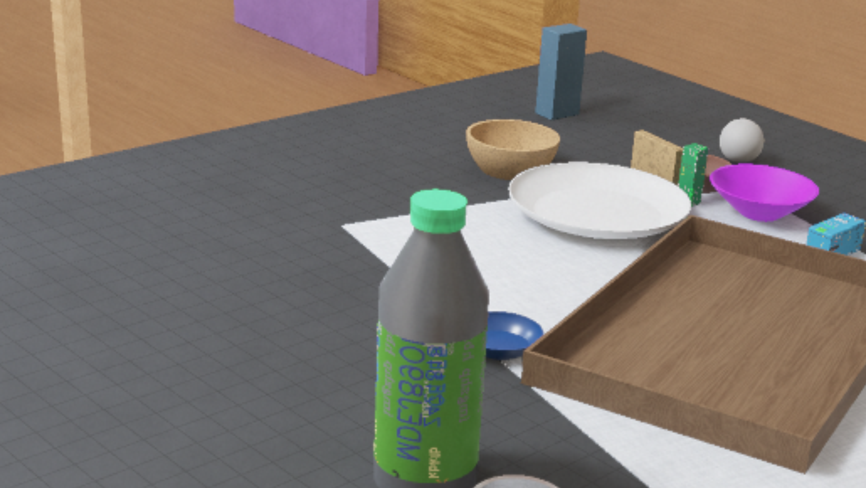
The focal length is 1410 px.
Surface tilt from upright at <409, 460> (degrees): 0
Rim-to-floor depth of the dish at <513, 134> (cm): 2.6
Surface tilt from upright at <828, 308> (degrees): 90
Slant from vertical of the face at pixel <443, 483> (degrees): 1
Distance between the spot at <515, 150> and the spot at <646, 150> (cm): 12.5
